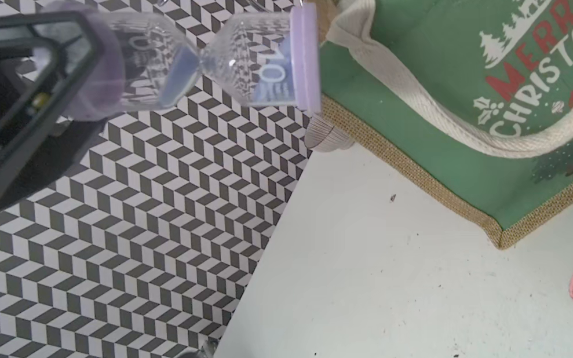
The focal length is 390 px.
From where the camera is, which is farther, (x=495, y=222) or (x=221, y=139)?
(x=221, y=139)

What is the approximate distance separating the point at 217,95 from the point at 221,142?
86 mm

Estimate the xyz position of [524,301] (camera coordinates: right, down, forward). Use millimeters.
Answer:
(192, 93, 288)

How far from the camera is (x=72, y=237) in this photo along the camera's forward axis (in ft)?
2.390

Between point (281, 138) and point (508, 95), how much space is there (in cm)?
65.7

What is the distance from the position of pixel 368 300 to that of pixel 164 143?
48.4 centimetres

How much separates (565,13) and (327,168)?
0.513 metres

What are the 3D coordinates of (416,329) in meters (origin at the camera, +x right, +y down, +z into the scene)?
(0.129, 0.137, 0.370)

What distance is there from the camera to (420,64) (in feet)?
0.678

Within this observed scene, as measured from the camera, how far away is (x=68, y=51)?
0.156 m

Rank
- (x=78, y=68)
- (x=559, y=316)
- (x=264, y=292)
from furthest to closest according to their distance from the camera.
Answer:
(x=264, y=292)
(x=559, y=316)
(x=78, y=68)

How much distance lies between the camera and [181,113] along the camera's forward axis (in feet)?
2.536

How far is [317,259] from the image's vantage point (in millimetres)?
585

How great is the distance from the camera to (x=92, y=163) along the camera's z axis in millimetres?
727

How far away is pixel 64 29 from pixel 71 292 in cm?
67.8

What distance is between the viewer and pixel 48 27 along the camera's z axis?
0.500 feet

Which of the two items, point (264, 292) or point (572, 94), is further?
point (264, 292)

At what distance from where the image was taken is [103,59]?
0.530ft

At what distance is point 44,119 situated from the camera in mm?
158

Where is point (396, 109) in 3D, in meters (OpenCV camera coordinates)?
(0.072, -0.041, 0.239)

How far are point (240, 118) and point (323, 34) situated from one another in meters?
0.619

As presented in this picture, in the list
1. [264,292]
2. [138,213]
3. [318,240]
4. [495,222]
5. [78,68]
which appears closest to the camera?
[78,68]

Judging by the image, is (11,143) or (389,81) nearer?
(11,143)
